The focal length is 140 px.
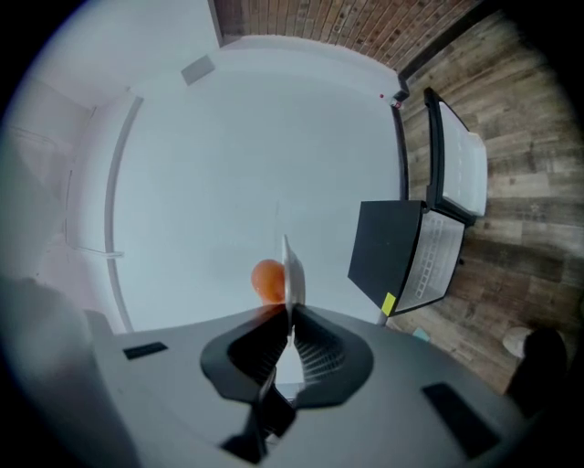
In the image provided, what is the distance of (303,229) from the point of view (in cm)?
69.6

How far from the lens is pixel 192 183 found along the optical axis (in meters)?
0.605

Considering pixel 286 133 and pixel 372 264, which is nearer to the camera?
pixel 372 264

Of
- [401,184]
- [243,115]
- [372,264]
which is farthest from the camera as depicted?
[401,184]

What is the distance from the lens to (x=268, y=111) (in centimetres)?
61.4

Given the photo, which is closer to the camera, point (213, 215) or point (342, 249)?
point (213, 215)

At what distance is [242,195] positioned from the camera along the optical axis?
0.646m

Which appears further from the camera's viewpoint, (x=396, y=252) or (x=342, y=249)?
(x=342, y=249)

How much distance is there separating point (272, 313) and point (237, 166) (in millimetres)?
721

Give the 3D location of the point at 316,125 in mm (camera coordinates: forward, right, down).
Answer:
(650, 131, -609)

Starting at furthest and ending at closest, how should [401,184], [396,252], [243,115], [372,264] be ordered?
[401,184] → [243,115] → [372,264] → [396,252]

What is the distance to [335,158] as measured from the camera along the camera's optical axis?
2.232 ft

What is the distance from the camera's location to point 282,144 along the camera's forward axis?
25.31 inches

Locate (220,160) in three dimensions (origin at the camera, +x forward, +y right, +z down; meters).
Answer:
(0.613, -0.373, -0.381)

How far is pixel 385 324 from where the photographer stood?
841 millimetres

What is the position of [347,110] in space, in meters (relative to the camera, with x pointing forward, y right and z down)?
(0.659, 0.342, -0.781)

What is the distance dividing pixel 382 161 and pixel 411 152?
303 mm

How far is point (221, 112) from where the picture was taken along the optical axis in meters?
0.581

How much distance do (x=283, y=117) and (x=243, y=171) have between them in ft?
1.258

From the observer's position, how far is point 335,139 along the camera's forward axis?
0.670 m

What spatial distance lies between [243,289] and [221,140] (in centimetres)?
80.7

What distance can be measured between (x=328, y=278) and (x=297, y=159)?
2.159 ft

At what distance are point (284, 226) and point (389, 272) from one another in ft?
1.641
